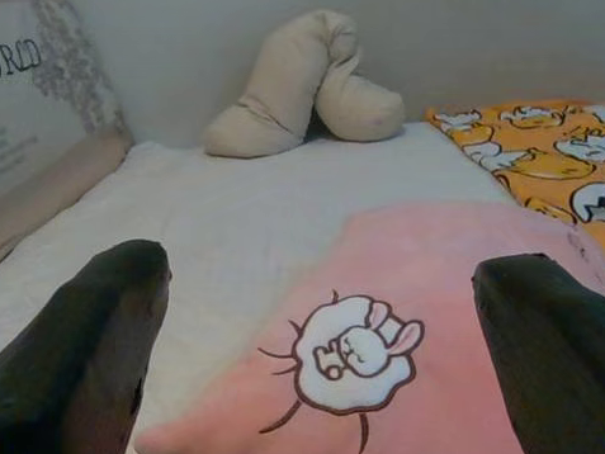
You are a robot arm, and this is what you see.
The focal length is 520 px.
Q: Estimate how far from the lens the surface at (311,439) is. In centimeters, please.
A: 24.9
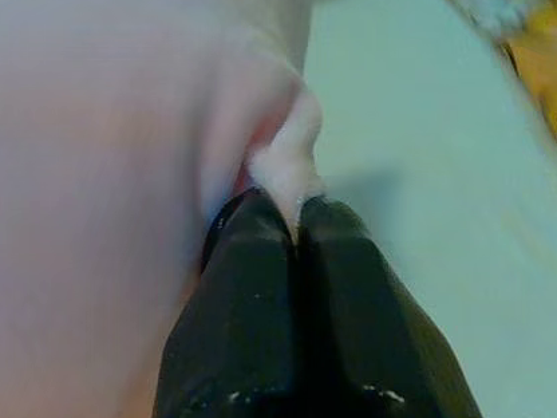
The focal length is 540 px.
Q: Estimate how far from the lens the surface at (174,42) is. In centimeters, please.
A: 11.2
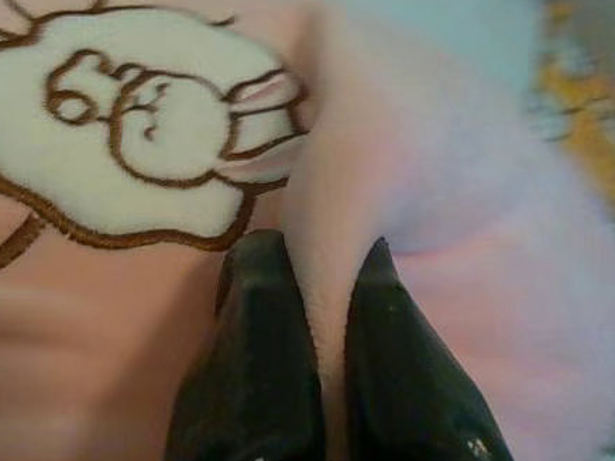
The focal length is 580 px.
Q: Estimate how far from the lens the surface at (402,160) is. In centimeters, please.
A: 10.6
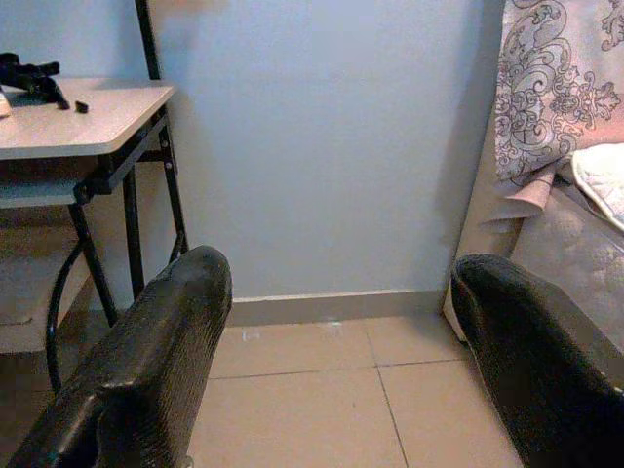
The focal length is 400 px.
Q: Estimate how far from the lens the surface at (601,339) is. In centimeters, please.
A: 6.4
